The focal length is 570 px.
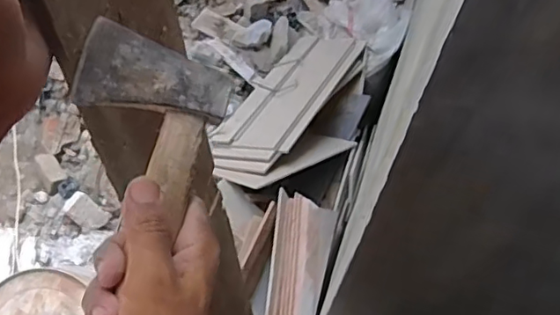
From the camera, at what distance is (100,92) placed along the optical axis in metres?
0.34

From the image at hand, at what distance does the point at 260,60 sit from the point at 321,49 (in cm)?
21.9

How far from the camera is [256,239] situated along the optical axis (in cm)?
142.6

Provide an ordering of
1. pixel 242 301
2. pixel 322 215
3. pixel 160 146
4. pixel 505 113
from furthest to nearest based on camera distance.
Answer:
pixel 322 215
pixel 242 301
pixel 505 113
pixel 160 146

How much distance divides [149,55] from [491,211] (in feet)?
1.75

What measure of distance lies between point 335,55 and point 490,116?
1.38 m

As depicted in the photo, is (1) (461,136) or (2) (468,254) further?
(2) (468,254)

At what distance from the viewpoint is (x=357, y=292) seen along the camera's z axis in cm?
99.3

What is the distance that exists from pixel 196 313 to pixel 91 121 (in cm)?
15.4

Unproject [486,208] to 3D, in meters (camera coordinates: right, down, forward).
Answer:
(0.248, 0.064, 0.743)

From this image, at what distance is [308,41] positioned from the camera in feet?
7.09

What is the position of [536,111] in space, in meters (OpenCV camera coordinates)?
(0.244, -0.043, 0.601)

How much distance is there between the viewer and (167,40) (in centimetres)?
47.7

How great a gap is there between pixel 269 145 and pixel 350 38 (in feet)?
2.10

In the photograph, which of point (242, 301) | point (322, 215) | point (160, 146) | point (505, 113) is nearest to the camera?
point (160, 146)

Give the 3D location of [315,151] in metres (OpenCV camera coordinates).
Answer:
(0.098, -0.016, 1.741)

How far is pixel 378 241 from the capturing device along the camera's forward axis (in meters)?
0.85

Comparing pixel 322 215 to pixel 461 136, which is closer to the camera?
pixel 461 136

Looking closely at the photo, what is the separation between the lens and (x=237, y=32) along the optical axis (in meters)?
2.12

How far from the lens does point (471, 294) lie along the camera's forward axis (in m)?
0.90

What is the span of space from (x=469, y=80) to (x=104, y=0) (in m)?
0.37

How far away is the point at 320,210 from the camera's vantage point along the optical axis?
5.364 ft
